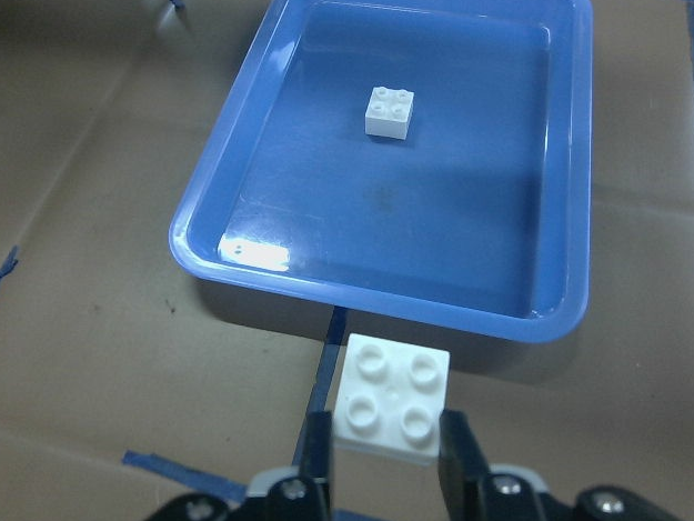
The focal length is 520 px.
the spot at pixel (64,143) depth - 41.8 centimetres
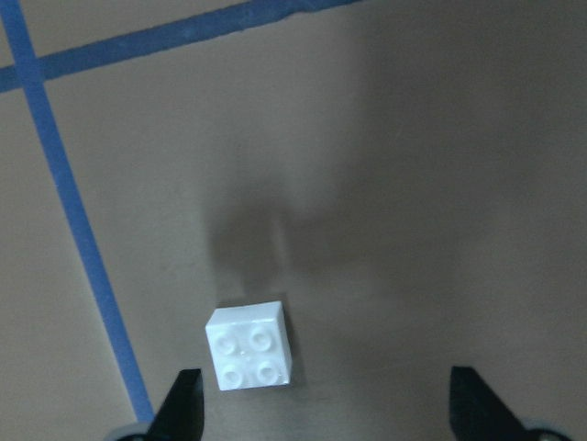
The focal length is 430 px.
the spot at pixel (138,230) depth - 19.8 centimetres
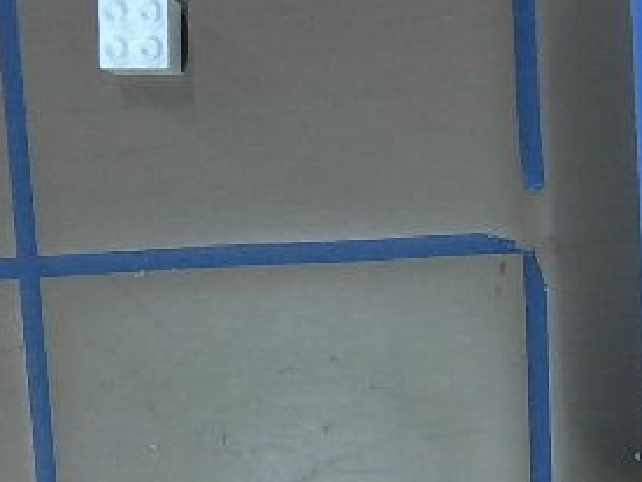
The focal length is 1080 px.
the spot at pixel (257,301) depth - 51.6 centimetres
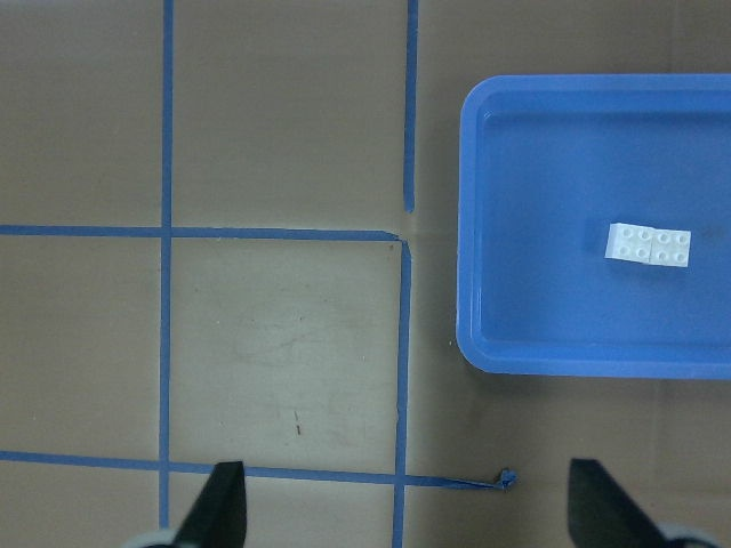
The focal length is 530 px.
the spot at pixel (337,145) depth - 51.3 centimetres
